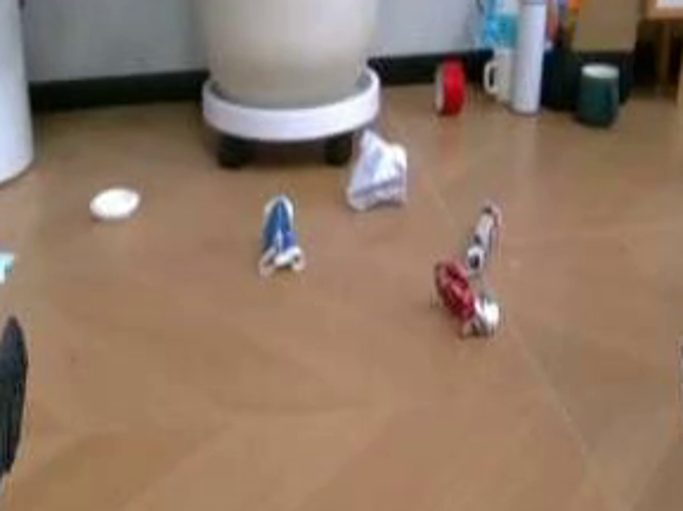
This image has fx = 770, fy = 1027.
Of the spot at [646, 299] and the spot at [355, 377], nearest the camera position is the spot at [355, 377].
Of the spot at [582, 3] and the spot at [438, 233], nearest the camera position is the spot at [438, 233].
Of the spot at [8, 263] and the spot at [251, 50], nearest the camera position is the spot at [8, 263].
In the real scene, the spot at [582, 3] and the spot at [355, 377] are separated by 1.23 m, point to point.
